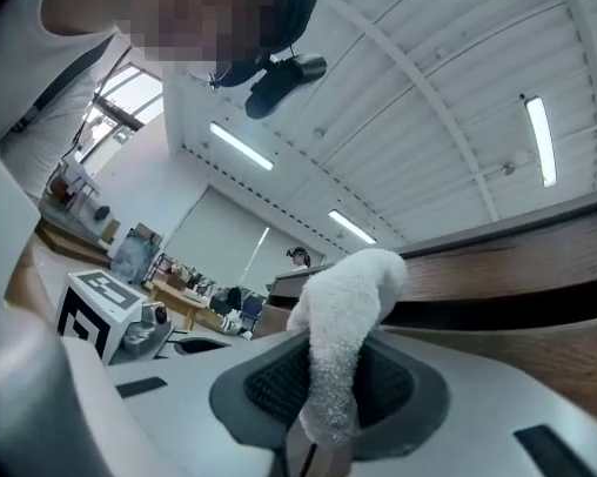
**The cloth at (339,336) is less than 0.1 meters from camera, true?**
Yes.

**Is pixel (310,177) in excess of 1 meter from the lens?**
Yes.

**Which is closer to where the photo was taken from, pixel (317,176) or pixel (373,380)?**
Pixel (373,380).

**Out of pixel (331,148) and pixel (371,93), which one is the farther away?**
Pixel (331,148).

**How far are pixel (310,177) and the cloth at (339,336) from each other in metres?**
3.11 meters.

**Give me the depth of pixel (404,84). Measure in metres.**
1.29 meters.

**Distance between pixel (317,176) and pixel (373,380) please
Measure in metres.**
3.05 meters.

